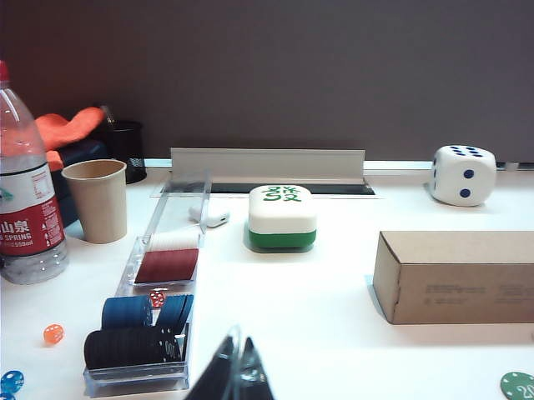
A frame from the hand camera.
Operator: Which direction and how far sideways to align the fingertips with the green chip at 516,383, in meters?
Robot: Roughly 0.199 m right.
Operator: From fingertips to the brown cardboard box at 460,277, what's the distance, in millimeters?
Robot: Looks like 307 mm.
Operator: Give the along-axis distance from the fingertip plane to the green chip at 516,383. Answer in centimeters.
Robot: Around 12.8 cm to go.
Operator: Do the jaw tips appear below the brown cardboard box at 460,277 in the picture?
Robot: Yes.
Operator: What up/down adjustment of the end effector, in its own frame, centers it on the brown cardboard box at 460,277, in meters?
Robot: You'd move 0.147 m down.
